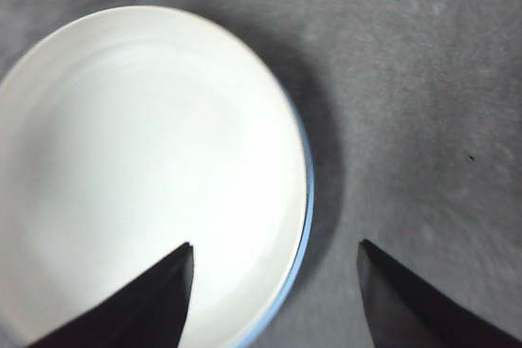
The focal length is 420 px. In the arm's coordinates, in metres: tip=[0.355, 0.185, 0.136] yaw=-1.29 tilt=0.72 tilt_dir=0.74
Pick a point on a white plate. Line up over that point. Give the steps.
White plate: at (134, 183)
Where the gripper would land: (347, 262)
Error right in the image ≈ -0.123 m
Error up in the image ≈ 0.044 m
Image right, in the arm's axes = (cos(yaw), sin(yaw)) = (cos(-1.29), sin(-1.29)) = (0.277, -0.961)
Image up, in the arm's axes = (-sin(yaw), cos(yaw)) = (0.961, 0.277)
Move = error right × image right + error up × image up = -0.123 × (0.277, -0.961) + 0.044 × (0.961, 0.277) = (0.008, 0.130) m
New position = tip + move = (0.355, 0.185) + (0.008, 0.130) = (0.363, 0.315) m
Length of the move = √(0.008² + 0.130²) = 0.130 m
Lined up before moving (within 0.02 m)? 0.130 ≥ 0.02, so no
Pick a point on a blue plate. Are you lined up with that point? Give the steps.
Blue plate: at (305, 203)
Where the gripper would land: (347, 262)
Error right in the image ≈ -0.013 m
Error up in the image ≈ 0.026 m
Image right, in the arm's axes = (cos(yaw), sin(yaw)) = (cos(-1.29), sin(-1.29)) = (0.277, -0.961)
Image up, in the arm's axes = (-sin(yaw), cos(yaw)) = (0.961, 0.277)
Move = error right × image right + error up × image up = -0.013 × (0.277, -0.961) + 0.026 × (0.961, 0.277) = (0.021, 0.020) m
New position = tip + move = (0.355, 0.185) + (0.021, 0.020) = (0.376, 0.205) m
Length of the move = √(0.021² + 0.020²) = 0.029 m
Lined up (within 0.02 m)? 0.029 ≥ 0.02, so no
